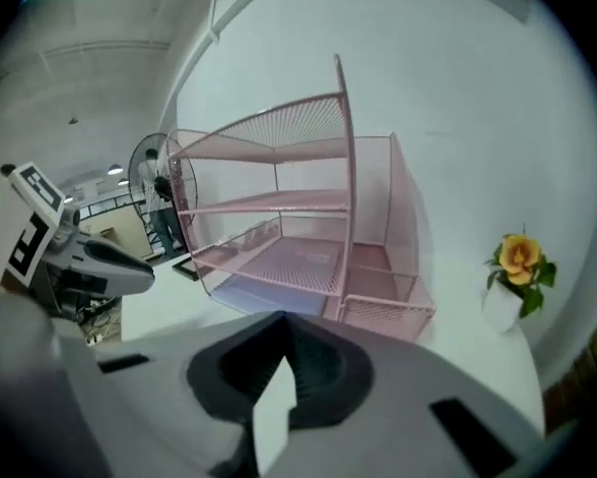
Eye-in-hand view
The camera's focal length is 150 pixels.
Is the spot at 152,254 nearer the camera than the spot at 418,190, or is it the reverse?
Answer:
spot at 418,190
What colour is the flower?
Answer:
Yellow-orange
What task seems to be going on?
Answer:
A gripper seems to be working at a table with a mesh desk organizer.
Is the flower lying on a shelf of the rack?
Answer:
No, it's in a white pot.
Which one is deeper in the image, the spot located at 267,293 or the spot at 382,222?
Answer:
spot at 382,222
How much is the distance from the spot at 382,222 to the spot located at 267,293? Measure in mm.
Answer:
332
